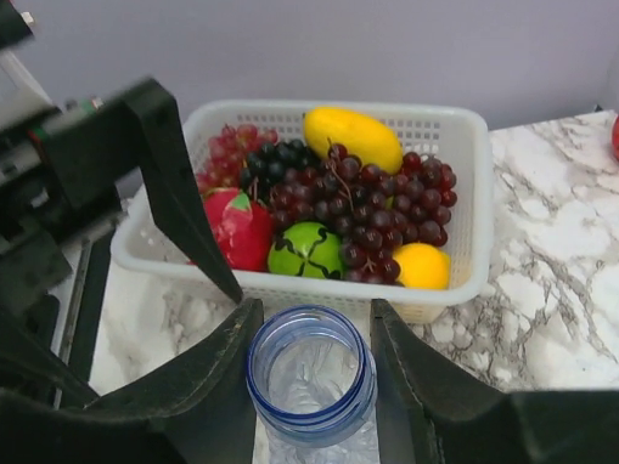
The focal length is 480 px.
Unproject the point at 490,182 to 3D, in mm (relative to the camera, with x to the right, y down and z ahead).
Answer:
(175, -48, 453)

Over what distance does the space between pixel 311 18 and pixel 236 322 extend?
0.514 meters

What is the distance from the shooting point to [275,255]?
1.524 ft

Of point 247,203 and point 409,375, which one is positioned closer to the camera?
point 409,375

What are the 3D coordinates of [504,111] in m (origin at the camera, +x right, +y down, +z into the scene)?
(0.287, -0.178, 0.692)

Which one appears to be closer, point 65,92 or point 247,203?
point 247,203

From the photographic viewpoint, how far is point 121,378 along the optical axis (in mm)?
485

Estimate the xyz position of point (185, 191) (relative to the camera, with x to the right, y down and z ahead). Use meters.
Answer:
(-0.065, -0.021, 0.255)

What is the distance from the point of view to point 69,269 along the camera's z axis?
0.269m

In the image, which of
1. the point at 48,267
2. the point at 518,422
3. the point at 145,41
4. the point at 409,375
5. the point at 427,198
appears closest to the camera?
the point at 518,422

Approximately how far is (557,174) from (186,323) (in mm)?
486

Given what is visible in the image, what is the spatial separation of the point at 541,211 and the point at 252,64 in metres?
0.391

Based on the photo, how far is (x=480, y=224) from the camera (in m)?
0.418

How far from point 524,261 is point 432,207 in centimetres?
12.5

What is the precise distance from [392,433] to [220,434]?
0.104ft

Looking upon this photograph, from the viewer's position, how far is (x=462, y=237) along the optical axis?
453 mm

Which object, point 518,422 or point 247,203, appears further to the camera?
point 247,203

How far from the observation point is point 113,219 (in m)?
0.284

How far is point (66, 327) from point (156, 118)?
40.6cm

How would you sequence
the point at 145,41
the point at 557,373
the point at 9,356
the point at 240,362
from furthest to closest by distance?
1. the point at 145,41
2. the point at 557,373
3. the point at 9,356
4. the point at 240,362

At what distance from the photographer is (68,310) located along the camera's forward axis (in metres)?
0.559

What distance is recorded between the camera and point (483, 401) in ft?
0.224

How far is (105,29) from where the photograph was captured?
1.763 ft
